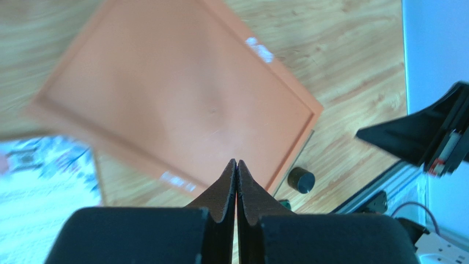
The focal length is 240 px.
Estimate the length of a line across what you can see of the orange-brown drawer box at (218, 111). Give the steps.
Physical size: about 38.3 cm
Edge pixels: (80, 32), (295, 156)
Apparent size = sqrt((295 - 80)^2 + (156 - 32)^2) = 248 px
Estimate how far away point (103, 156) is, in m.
0.320
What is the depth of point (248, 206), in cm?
8.2
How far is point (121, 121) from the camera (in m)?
0.306
